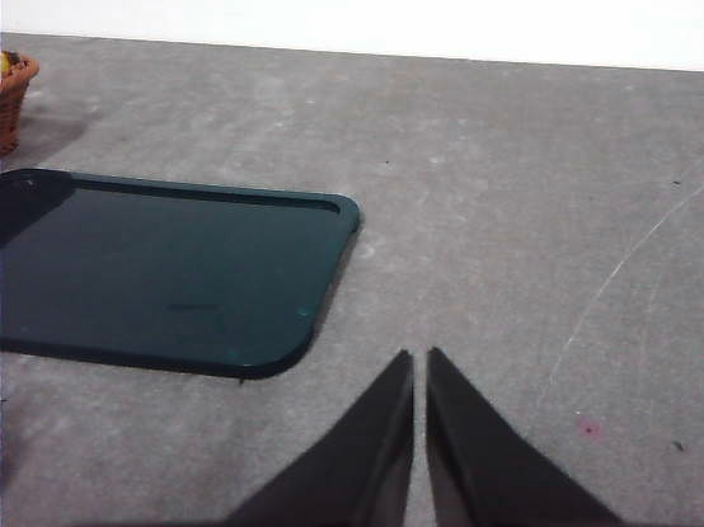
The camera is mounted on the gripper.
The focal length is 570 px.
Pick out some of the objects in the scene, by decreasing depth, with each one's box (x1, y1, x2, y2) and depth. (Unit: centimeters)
brown wicker basket: [0, 56, 39, 156], 42.9 cm
dark green tray: [0, 169, 360, 378], 32.4 cm

